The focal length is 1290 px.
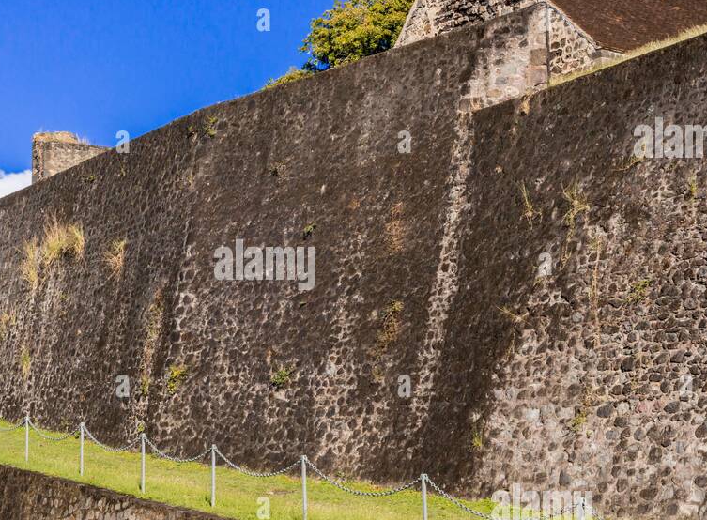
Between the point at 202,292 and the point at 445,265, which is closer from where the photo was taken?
the point at 445,265

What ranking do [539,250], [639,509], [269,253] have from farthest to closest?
[269,253] → [539,250] → [639,509]

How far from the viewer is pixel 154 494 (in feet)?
54.3

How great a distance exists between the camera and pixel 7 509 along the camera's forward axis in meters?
18.1

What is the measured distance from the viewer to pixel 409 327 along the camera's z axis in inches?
736

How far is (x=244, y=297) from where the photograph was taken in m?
22.5

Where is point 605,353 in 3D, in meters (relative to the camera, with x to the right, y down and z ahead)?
(2.99, 1.12, 15.52)

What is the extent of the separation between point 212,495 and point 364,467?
325cm

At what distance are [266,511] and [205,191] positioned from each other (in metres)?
10.7

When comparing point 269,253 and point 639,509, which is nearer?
point 639,509

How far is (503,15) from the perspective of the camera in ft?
65.3

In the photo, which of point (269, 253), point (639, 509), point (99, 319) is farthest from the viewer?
point (99, 319)

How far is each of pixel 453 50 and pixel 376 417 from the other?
5.80 metres

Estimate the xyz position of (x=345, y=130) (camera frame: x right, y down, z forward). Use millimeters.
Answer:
(-132, -2177, 21688)

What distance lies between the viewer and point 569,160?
17.2 metres

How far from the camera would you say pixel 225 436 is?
69.7 ft

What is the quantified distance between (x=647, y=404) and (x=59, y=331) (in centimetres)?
1660

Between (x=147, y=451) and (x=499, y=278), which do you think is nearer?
(x=499, y=278)

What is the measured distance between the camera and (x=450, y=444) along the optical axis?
17080 millimetres

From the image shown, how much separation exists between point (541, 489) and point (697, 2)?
38.4 feet

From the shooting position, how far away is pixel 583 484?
592 inches

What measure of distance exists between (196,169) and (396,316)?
756 cm

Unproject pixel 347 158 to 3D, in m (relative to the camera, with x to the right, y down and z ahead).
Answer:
(-0.10, -1.68, 21.39)
